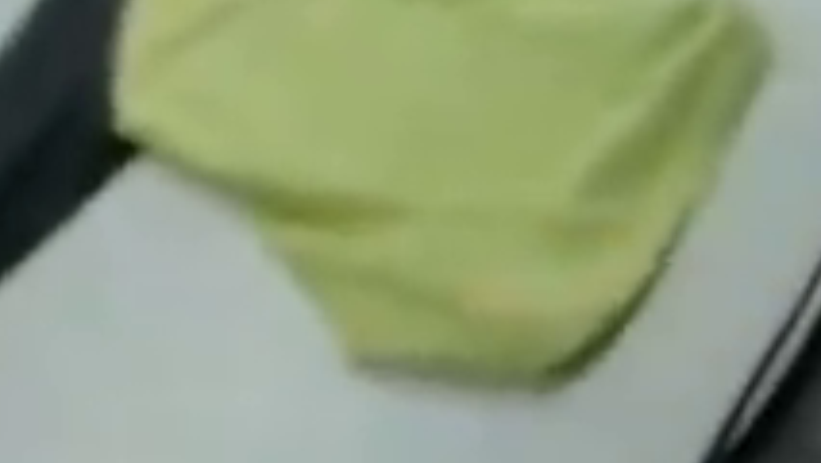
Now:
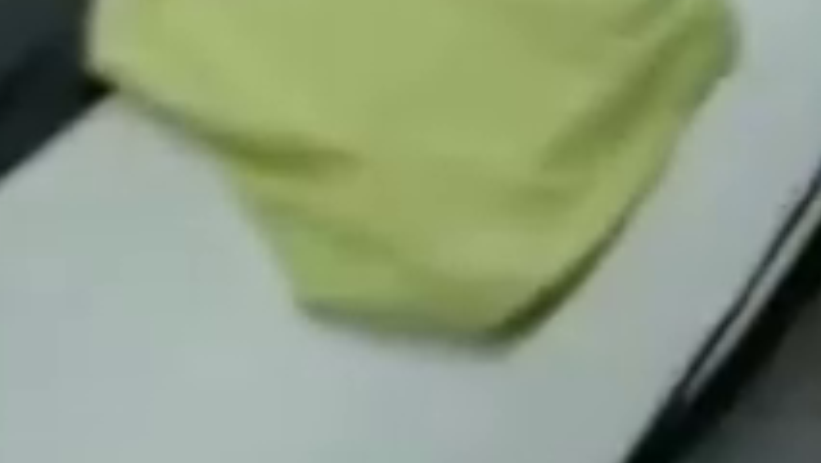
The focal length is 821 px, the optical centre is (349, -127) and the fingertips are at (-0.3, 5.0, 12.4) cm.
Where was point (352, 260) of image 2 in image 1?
[398, 312]
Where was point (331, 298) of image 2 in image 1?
[379, 353]
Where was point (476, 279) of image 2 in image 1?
[524, 323]
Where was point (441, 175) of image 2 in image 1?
[479, 217]
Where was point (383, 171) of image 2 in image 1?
[422, 218]
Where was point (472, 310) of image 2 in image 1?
[523, 355]
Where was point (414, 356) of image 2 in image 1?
[466, 406]
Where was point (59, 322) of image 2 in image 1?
[104, 391]
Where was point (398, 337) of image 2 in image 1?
[449, 388]
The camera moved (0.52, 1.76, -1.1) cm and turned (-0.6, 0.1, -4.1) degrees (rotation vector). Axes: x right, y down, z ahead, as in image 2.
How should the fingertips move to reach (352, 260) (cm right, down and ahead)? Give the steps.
In image 1: (398, 312)
Lens distortion: too large to triangulate
Depth by eye ~ 31.3 cm
Right of the camera ~ 0.1 cm
Down from the camera ~ 16.0 cm
Offset = (right, down, depth) - fingertips = (0.1, 16.0, 31.3) - (-0.3, 5.0, 12.4) = (0.4, 11.0, 18.9) cm
Would the fingertips close on that exact spot? no
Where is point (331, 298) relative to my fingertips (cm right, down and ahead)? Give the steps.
In image 1: (379, 353)
Lens distortion: too large to triangulate
Depth by eye ~ 30.2 cm
Right of the camera ~ -0.7 cm
Down from the camera ~ 17.3 cm
Offset = (right, down, depth) - fingertips = (-0.7, 17.3, 30.2) - (-0.3, 5.0, 12.4) = (-0.4, 12.3, 17.8) cm
Would the fingertips close on that exact spot? no
